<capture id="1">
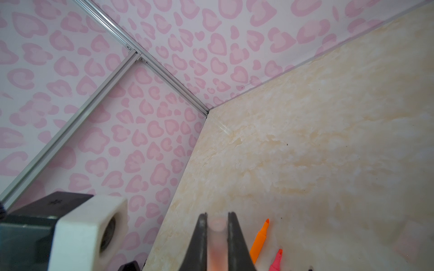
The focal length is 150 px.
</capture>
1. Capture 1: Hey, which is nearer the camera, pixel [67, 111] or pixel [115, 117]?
Pixel [67, 111]
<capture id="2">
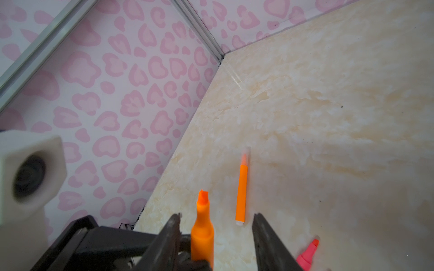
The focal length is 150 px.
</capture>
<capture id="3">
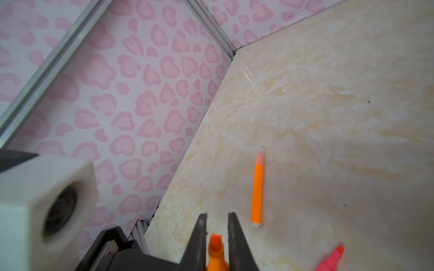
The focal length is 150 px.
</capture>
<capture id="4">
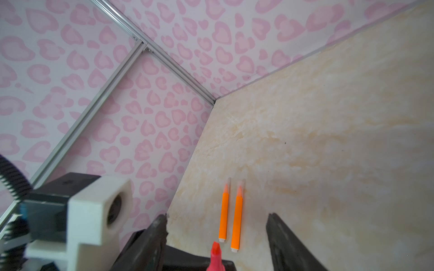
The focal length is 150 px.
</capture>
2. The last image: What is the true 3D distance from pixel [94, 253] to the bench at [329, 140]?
Around 33.6 cm
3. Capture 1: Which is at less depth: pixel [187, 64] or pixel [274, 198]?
Pixel [274, 198]
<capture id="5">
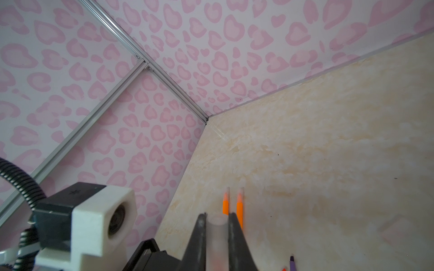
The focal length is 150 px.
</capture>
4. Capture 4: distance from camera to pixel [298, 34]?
Around 41.8 cm
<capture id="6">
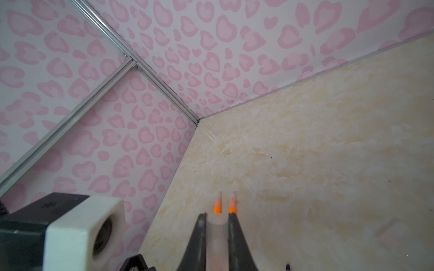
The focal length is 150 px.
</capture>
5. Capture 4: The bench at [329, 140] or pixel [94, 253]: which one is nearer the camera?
Pixel [94, 253]
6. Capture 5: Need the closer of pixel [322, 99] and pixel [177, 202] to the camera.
Pixel [322, 99]
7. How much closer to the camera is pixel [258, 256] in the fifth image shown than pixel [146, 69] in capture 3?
21.0 cm
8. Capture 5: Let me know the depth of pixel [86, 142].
Around 53.7 cm
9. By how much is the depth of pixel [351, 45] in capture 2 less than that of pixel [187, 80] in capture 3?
31.2 cm
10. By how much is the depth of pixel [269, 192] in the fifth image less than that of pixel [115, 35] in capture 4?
24.9 cm
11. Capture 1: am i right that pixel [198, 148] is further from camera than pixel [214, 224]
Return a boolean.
True
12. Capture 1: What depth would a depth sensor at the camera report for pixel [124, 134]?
Around 59.2 cm
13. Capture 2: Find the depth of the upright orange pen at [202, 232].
Around 9.2 cm
